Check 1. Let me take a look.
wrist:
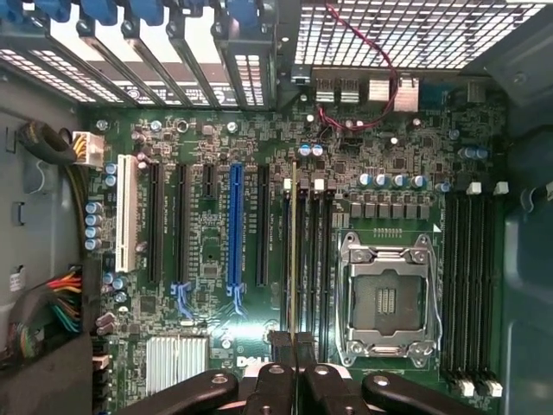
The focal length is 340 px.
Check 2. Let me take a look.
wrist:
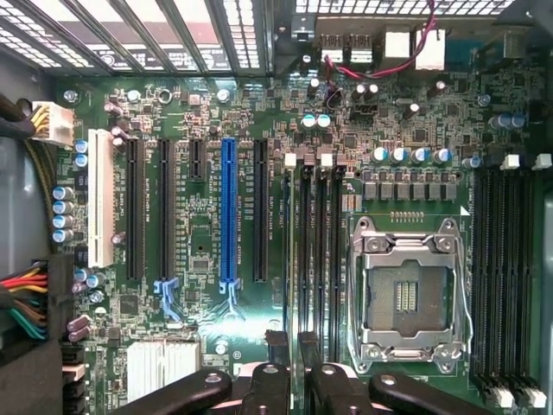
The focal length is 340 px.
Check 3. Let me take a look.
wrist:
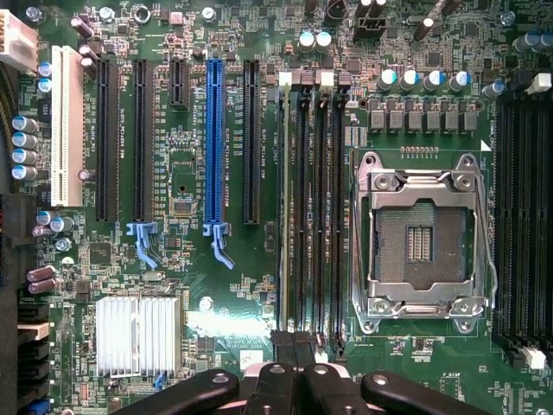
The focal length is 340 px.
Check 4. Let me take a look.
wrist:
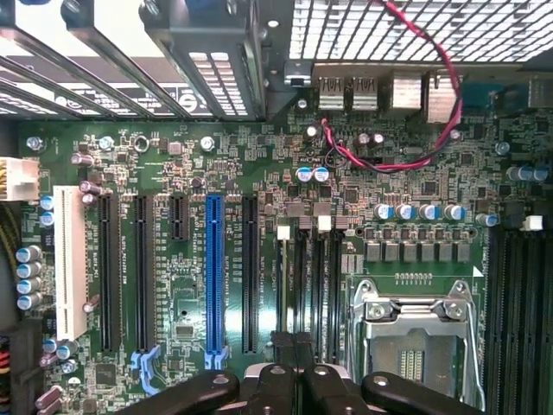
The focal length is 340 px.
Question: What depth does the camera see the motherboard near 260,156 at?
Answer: About 19.8 cm.

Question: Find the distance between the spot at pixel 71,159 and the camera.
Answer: It's 19.8 cm away.

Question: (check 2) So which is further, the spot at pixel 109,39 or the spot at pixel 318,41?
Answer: Looks like the spot at pixel 318,41.

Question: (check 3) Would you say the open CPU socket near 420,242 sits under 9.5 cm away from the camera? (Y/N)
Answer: N

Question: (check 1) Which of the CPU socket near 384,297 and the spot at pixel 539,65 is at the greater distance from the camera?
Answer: Looks like the CPU socket near 384,297.

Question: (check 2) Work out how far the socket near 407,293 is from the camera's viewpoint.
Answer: It's about 22.4 cm away.

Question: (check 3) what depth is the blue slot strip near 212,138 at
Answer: Its depth is about 19.0 cm.

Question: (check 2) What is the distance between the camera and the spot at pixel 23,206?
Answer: It's roughly 20.6 cm from the lens.

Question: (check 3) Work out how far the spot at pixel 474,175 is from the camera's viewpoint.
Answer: I'd say 19.2 cm.

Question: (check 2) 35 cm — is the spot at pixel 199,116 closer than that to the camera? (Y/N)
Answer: Y

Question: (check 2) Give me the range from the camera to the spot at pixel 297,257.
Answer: Roughly 22.4 cm from the viewpoint.

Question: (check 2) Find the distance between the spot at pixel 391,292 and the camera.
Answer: Close to 22.3 cm.

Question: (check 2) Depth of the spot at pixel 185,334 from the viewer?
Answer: 22.6 cm.

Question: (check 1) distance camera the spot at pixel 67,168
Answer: About 24.3 cm from the camera.

